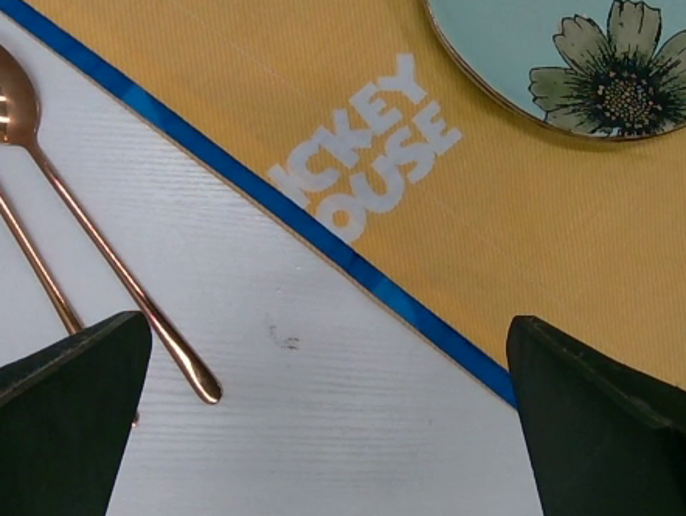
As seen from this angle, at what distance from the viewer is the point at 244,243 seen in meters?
0.300

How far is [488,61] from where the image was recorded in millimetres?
293

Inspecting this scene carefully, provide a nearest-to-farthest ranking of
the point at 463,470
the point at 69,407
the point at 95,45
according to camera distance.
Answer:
the point at 69,407
the point at 95,45
the point at 463,470

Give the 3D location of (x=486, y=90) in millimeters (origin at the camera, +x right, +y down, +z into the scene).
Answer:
(69, -81, 292)

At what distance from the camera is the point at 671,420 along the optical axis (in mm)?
81

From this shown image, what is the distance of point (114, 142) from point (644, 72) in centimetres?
26.8

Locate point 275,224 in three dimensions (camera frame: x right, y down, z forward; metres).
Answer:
(-0.033, -0.017, 0.301)

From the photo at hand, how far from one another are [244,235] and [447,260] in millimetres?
102

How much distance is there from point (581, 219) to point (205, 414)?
214 mm

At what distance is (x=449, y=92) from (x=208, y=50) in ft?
0.393

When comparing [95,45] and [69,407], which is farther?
[95,45]

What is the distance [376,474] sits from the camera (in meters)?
0.310

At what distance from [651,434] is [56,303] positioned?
0.280 m

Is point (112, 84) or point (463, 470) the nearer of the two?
point (112, 84)

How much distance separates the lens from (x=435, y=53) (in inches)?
11.85

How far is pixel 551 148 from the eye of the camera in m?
0.307

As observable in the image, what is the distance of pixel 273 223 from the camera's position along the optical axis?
301mm

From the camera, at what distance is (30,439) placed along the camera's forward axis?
97 mm

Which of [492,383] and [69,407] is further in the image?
[492,383]

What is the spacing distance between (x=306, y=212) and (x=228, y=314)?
0.063 m

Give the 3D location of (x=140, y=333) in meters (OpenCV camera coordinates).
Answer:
(-0.049, 0.018, 0.148)

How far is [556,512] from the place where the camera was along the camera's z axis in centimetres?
11.5

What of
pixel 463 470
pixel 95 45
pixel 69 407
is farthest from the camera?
pixel 463 470
